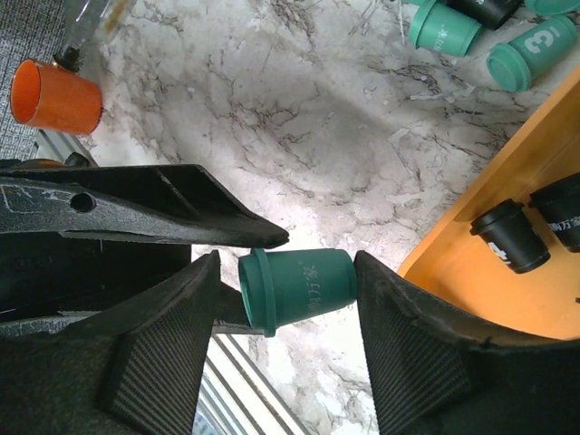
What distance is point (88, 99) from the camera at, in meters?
0.499m
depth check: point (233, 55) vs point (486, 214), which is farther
point (233, 55)
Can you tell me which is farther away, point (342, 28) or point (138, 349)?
point (342, 28)
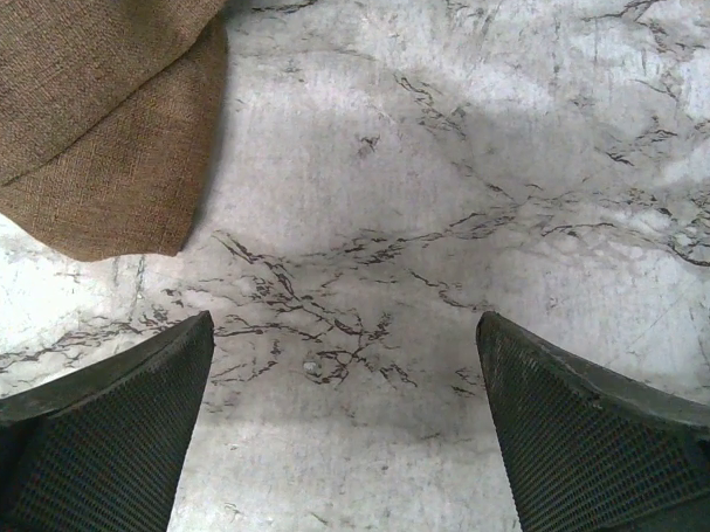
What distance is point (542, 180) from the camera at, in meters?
0.190m
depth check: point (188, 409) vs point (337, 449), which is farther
point (337, 449)
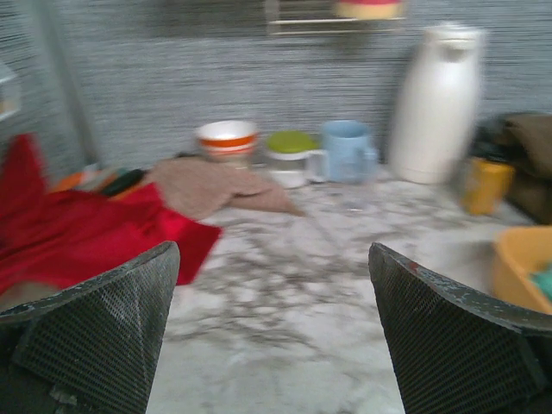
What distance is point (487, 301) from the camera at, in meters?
0.084m
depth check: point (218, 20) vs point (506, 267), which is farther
point (218, 20)
